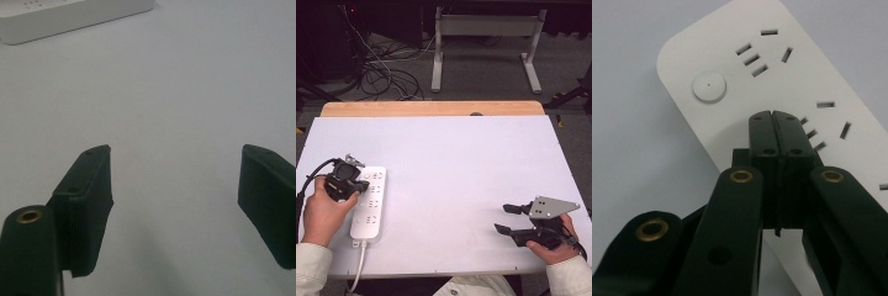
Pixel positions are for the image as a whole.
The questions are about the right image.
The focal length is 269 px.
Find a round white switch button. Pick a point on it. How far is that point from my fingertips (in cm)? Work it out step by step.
Where the fingertips would meet: at (764, 136), depth ≈ 10.8 cm
Round white switch button: at (709, 86), depth ≈ 11.5 cm
Forward = object depth - fingertip depth = 11.5 - 10.8 = 0.7 cm
Right of the fingertips ≈ -2.3 cm
Down from the fingertips ≈ -2.2 cm
Straight-line distance = sqrt(forward^2 + right^2 + down^2) = sqrt(0.7^2 + (-2.3)^2 + (-2.2)^2) = 3.3 cm
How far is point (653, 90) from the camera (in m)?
0.150
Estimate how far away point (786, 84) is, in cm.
11.6
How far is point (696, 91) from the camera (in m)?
0.114
